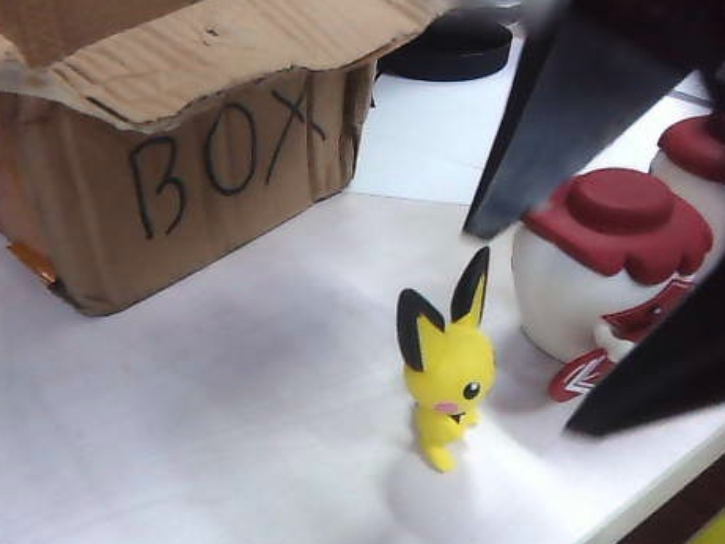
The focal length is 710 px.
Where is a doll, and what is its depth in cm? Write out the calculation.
Position in the image: (447, 362)
Edges: (404, 363), (494, 358)
Span in pixels = √((494 − 404)² + (363 − 358)²) = 90 px
Real span ≈ 3.1 cm
Depth = focal length × real span ÷ span in pixels = 710 × 3.1 ÷ 90 = 24.5 cm
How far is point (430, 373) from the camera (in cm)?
23.3
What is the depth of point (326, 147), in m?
0.386
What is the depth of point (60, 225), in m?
0.297
